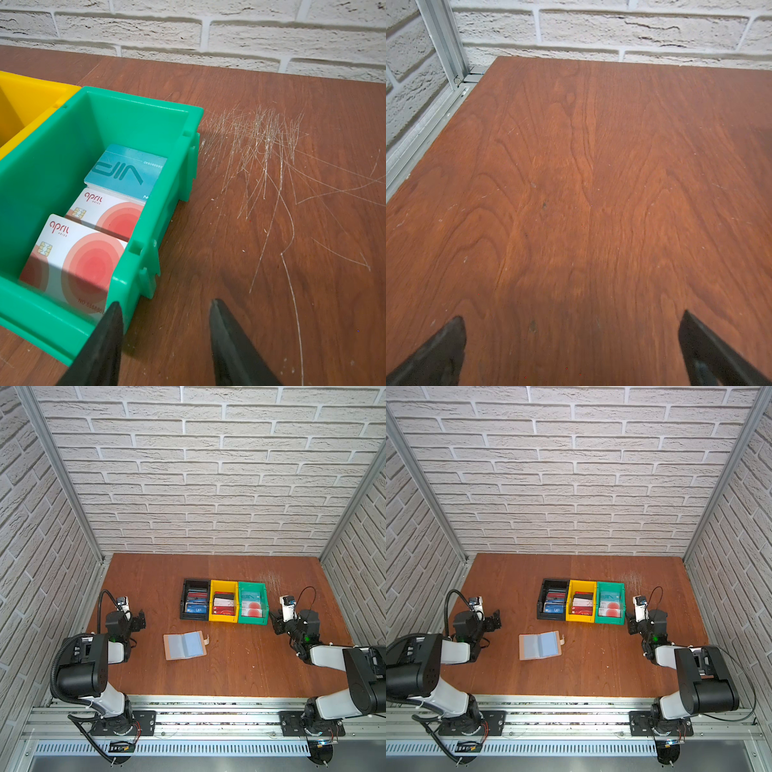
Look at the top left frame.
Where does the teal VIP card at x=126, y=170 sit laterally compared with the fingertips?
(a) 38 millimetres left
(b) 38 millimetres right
a
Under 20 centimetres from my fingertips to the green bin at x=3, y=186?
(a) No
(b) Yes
b
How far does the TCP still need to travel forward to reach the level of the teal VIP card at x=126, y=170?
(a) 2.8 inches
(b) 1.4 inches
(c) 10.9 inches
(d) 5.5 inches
d
